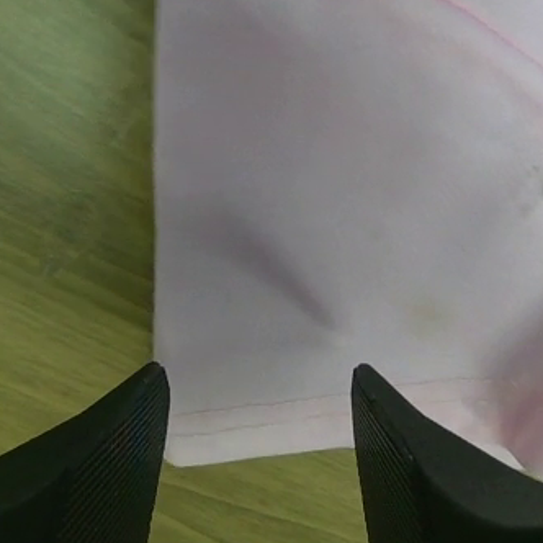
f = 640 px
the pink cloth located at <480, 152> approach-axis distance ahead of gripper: 3 centimeters
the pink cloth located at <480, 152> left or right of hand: right
